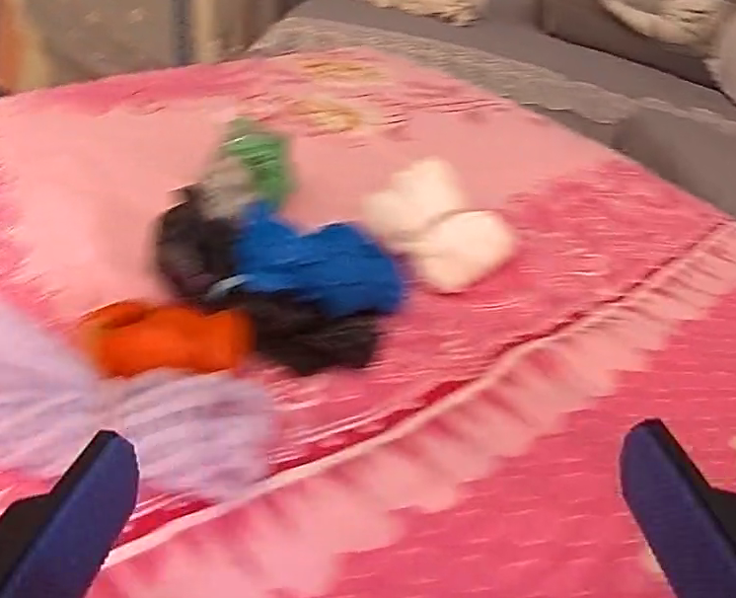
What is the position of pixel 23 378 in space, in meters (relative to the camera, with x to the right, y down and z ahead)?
(-0.127, 0.031, 0.198)

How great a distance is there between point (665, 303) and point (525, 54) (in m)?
1.389

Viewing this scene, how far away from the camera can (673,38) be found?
1923 mm

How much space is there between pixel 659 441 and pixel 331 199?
34.1cm

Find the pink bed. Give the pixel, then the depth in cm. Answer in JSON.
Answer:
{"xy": [477, 581], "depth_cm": 19.6}

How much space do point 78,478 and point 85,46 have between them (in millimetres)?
2232

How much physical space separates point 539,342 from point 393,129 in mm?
287

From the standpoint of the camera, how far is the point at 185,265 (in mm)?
268

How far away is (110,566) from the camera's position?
0.180 m

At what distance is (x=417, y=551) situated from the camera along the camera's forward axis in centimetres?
20.6

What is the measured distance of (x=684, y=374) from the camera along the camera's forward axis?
0.989 ft

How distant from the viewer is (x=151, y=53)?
1888 mm

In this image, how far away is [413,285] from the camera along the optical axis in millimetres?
353

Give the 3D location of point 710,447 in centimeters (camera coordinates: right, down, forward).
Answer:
(16.7, 7.5, 25.8)

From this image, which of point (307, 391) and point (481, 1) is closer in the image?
point (307, 391)

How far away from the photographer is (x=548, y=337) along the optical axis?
1.061 feet

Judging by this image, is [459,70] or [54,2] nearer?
[459,70]

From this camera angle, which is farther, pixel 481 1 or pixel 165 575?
pixel 481 1
